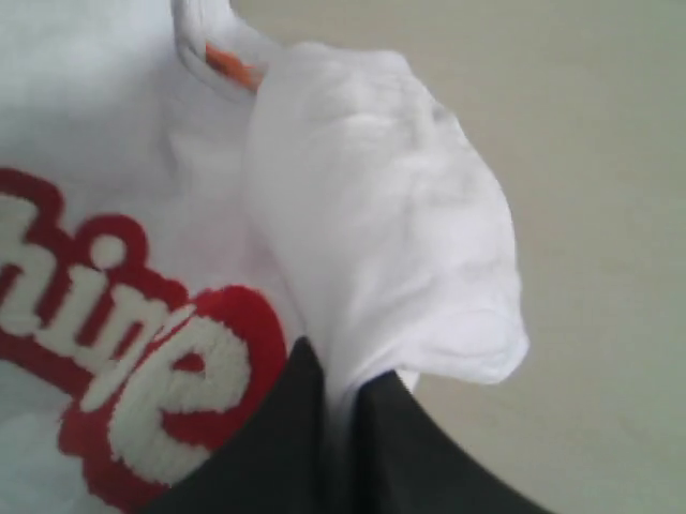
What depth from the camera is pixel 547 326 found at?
242 mm

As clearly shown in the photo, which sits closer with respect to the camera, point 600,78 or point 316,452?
point 316,452

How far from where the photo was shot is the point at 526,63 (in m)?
0.279

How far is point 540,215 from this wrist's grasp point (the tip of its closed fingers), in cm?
17.2

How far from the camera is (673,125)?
0.262 m

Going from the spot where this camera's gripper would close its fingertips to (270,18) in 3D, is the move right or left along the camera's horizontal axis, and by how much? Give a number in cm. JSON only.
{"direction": "left", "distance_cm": 4.0}

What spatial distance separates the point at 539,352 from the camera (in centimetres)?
24.0

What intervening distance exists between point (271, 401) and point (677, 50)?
0.945 ft

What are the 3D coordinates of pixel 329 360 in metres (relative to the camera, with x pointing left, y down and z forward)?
(0.002, 0.025, 0.102)

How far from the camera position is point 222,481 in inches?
2.56

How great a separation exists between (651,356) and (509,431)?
71 mm

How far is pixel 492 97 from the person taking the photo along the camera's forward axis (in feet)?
0.904

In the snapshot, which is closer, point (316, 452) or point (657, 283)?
point (316, 452)

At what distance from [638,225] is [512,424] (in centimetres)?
11.0

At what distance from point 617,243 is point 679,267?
0.028m

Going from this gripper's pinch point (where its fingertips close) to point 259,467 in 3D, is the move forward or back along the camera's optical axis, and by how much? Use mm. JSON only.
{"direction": "back", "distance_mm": 52}

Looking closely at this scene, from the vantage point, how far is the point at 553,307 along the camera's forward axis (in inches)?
9.62

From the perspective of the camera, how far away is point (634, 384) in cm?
23.3

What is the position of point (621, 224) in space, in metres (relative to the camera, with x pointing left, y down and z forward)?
(-0.132, -0.004, 0.251)

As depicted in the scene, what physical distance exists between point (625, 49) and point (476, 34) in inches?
2.98

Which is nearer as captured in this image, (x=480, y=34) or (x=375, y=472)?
(x=375, y=472)

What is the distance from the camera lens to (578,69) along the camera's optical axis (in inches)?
10.84

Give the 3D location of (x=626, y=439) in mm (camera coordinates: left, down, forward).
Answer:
(-122, 88, 228)

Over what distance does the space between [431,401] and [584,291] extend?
8.7cm

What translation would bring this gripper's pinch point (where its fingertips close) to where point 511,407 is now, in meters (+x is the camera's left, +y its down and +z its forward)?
(-0.076, 0.045, 0.115)
